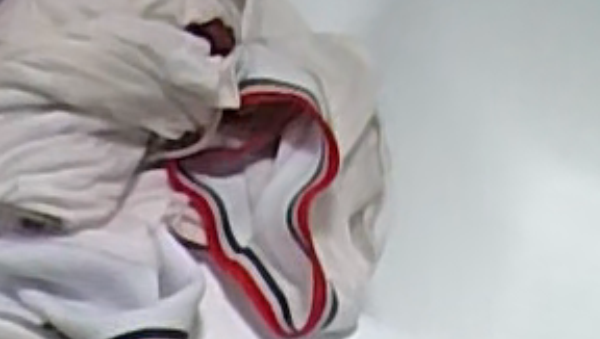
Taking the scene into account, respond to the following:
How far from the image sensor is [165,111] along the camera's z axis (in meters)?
0.425

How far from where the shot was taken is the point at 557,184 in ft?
2.174

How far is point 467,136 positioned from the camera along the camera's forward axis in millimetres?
649

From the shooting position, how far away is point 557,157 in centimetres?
66.2

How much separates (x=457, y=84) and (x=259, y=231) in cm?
24.2

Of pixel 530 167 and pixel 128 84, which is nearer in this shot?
pixel 128 84

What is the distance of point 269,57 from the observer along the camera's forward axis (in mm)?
451

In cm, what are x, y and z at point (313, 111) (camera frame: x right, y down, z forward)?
(0.4, -1.9, 42.8)

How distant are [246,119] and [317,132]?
2.4cm

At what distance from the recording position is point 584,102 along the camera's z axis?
665 mm

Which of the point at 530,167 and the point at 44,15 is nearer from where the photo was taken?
the point at 44,15

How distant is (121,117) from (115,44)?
0.025m

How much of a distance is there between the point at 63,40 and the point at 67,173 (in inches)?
1.64

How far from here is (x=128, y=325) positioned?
14.68 inches

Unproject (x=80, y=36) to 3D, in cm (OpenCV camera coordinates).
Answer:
(-6.9, -4.2, 40.5)

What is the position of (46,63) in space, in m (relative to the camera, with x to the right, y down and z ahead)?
(-0.078, -0.033, 0.398)

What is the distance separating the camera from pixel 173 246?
41.4 centimetres

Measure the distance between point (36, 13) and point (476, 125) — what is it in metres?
0.296

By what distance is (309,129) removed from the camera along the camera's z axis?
44.3 cm

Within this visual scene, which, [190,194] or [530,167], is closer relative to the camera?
[190,194]

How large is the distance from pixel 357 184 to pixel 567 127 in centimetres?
25.0
